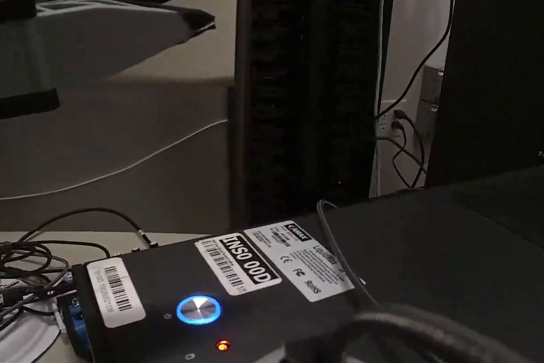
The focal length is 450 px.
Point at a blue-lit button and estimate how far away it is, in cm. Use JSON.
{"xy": [199, 308], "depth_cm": 18.2}
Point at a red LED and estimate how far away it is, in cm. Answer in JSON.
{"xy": [224, 346], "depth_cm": 16.4}
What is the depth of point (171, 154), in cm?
105.0
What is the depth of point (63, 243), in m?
0.634
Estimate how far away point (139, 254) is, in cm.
21.2
